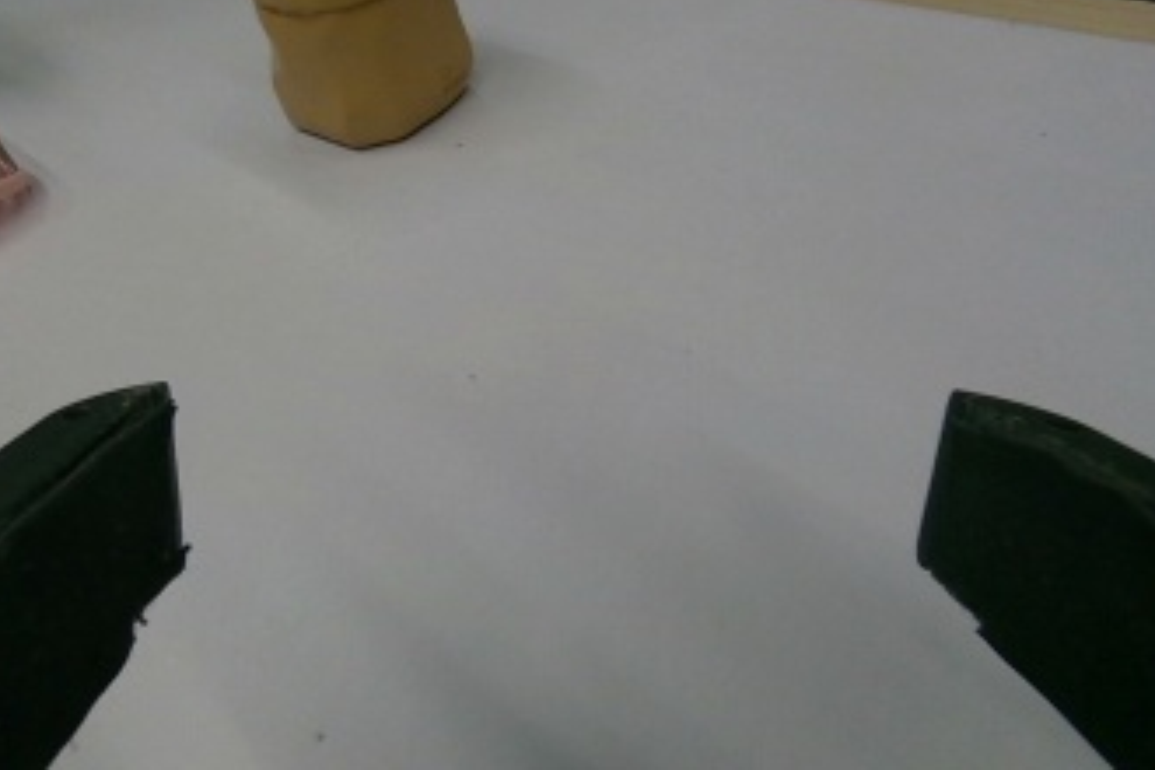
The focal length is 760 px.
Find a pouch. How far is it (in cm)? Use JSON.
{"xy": [355, 36], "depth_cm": 28.1}
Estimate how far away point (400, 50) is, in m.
0.292
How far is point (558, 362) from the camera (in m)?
0.217
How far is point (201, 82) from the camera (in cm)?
38.4
